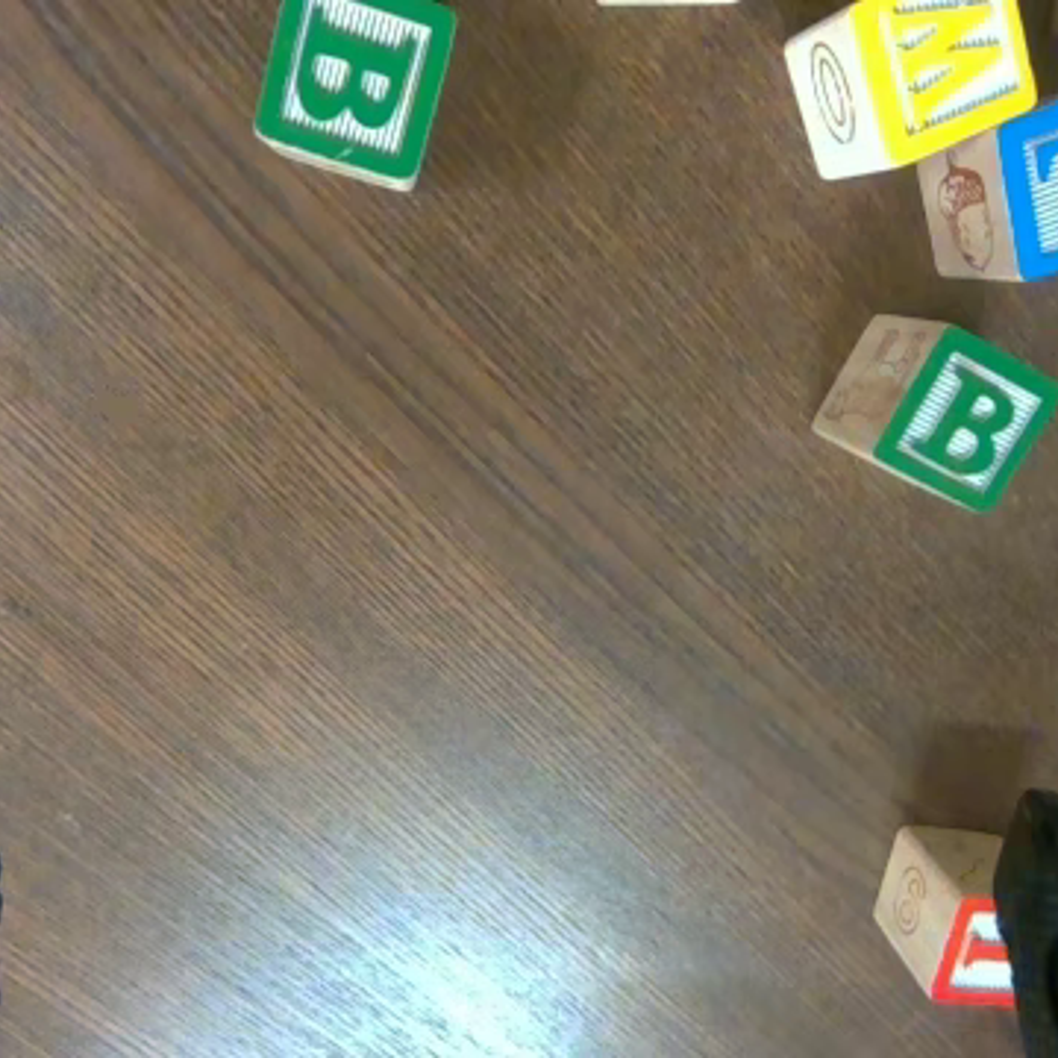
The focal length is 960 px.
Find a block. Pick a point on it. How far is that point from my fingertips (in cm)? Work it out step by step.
Where the fingertips would meet: pixel (458, 868), depth ~ 9.5 cm
Block: pixel (360, 54), depth ~ 16.7 cm
Forward = object depth - fingertip depth = 16.7 - 9.5 = 7.2 cm
Right of the fingertips ~ -1.8 cm
Down from the fingertips ~ -11.8 cm
Straight-line distance = sqrt(forward**2 + right**2 + down**2) = sqrt(7.2**2 + (-1.8)**2 + (-11.8)**2) = 13.9 cm
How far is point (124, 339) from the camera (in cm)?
20.8
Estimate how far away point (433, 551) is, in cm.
22.5
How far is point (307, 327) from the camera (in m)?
0.210
